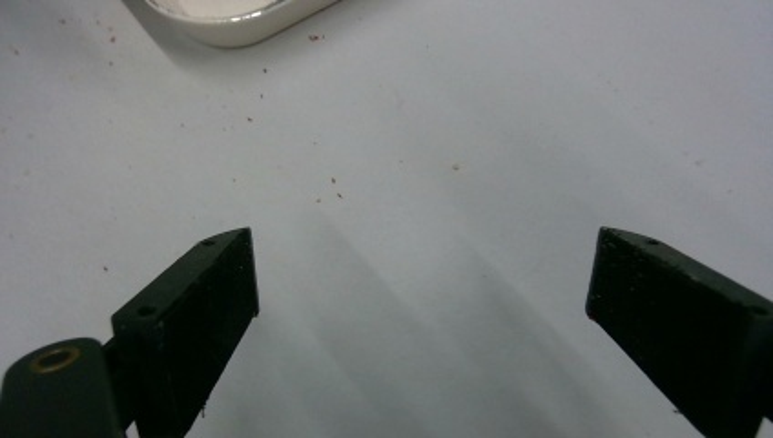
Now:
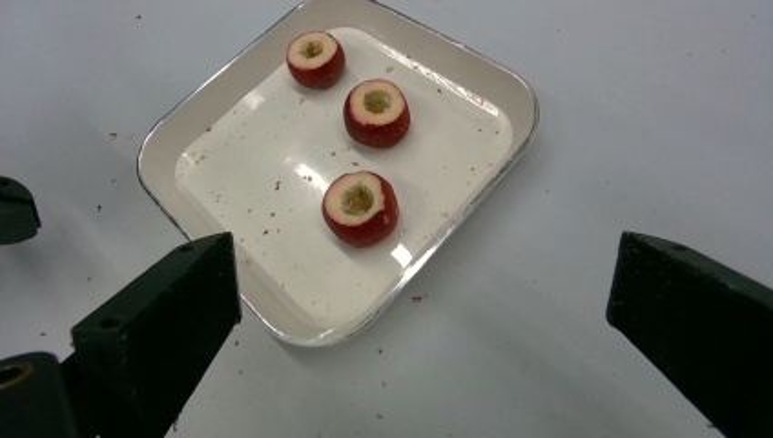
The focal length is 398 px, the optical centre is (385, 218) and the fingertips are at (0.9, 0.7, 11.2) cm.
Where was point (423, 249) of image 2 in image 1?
out of view
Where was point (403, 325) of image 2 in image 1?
[294, 56]
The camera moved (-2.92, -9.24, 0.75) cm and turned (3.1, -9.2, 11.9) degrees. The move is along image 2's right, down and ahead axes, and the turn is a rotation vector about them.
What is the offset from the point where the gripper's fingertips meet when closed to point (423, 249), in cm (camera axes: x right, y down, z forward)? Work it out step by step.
Match in image 1: out of view, so can't triangulate
Estimated depth ~ 16.3 cm
Right of the camera = (x - centre x) * depth / focal length = (423 - 385) * 16.3 / 398 = 1.6 cm
Down from the camera = (y - centre y) * depth / focal length = (249 - 218) * 16.3 / 398 = 1.3 cm
From the fingertips = (right, down, depth) - fingertips = (1.6, 1.3, 16.3) - (0.9, 0.7, 11.2) = (0.7, 0.6, 5.1) cm
Is that point where the fingertips would close? no
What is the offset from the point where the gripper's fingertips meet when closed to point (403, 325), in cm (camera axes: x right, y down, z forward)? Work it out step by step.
Match in image 1: (294, 56)
Lens distortion: small
Without the rotation = (294, 56) rotated by (-3.1, 9.2, -11.9) degrees = (333, 99)
Disparity in y = 99 - 325 = -226 px
Pixels from centre = 99 - 218 = -119 px
Depth = (focal length * move down - pixels from centre * move ahead) / disparity = (398 * (-9.24) - (-119) * 0.75) / (-226) = (-3677.52 - (-89.25)) / (-226) = -3588.27 / (-226) = 15.9 cm
Right of the camera = (x - centre x) * depth / focal length = (403 - 385) * 15.9 / 398 = 0.7 cm
Down from the camera = (y - centre y) * depth / focal length = (325 - 218) * 15.9 / 398 = 4.3 cm
From the fingertips = (right, down, depth) - fingertips = (0.7, 4.3, 15.9) - (0.9, 0.7, 11.2) = (-0.2, 3.6, 4.7) cm
Is that point where the fingertips would close? no
